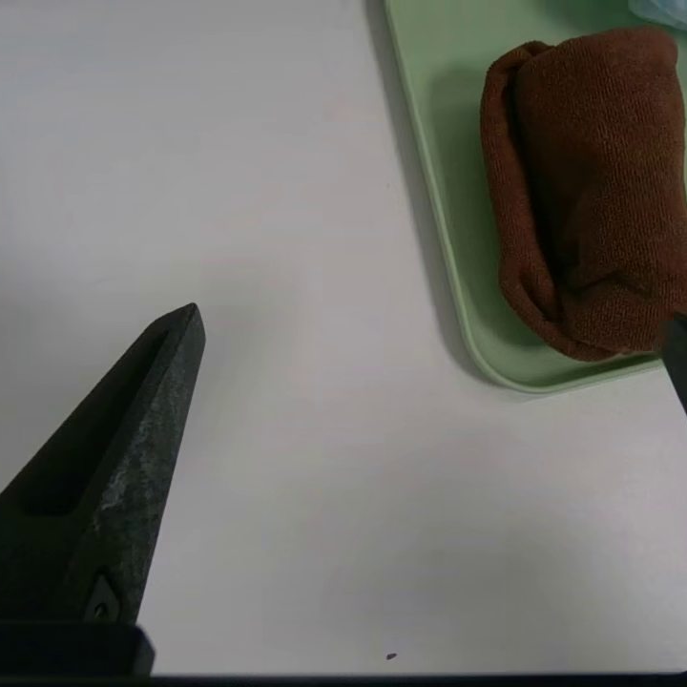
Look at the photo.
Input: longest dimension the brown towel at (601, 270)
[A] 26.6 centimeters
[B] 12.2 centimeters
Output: B
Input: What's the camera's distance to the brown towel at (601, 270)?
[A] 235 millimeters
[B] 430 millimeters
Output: A
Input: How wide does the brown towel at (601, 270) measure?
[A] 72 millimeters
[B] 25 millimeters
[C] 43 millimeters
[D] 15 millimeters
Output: A
